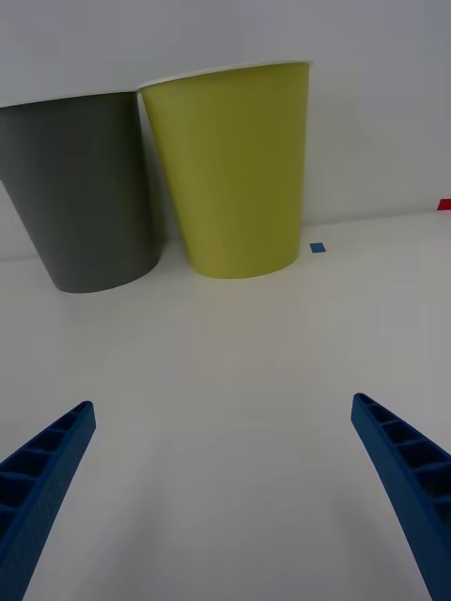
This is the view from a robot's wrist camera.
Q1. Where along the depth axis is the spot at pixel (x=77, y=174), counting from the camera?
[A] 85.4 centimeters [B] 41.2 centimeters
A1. B

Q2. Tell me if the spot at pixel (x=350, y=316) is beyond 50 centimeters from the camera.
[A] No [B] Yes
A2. A

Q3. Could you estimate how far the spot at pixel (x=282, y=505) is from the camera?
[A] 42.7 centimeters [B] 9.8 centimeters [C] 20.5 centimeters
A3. C

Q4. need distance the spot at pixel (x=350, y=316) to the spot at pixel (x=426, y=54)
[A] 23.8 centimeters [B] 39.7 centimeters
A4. B

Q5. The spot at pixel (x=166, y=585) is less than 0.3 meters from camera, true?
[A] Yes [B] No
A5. A

